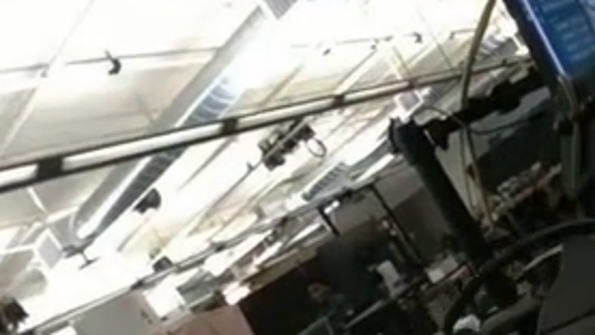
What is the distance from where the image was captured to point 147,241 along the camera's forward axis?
17.583 ft

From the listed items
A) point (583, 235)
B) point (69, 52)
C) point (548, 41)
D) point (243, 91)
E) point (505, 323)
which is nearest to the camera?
point (583, 235)

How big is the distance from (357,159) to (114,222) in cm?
188.3

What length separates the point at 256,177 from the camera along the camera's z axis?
5.460 metres

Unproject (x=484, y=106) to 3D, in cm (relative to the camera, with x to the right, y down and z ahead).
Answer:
(35.2, -11.5, 130.0)

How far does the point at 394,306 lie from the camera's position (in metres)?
4.464

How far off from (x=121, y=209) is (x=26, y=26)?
1690 millimetres

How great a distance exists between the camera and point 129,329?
17.151 feet

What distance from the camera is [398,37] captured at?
5.425 metres

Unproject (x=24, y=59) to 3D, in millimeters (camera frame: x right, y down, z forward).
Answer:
(-1481, -578, 4125)

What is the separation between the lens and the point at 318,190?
552.2 cm

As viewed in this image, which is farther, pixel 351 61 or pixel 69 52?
pixel 351 61

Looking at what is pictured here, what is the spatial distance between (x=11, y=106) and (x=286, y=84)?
6.365 ft

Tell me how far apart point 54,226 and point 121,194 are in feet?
1.891

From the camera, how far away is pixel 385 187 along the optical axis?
531.3 centimetres

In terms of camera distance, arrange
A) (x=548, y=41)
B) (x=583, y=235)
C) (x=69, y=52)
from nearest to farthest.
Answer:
(x=583, y=235)
(x=548, y=41)
(x=69, y=52)

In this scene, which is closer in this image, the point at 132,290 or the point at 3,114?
the point at 3,114

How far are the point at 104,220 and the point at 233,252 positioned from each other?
0.967 metres

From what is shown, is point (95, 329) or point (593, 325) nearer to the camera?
point (593, 325)

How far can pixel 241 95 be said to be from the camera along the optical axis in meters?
5.226

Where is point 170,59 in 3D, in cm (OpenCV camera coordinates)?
(-84.0, -72.0, 499.3)

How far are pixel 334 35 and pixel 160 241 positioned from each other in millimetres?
2015

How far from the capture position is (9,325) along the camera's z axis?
16.495 feet
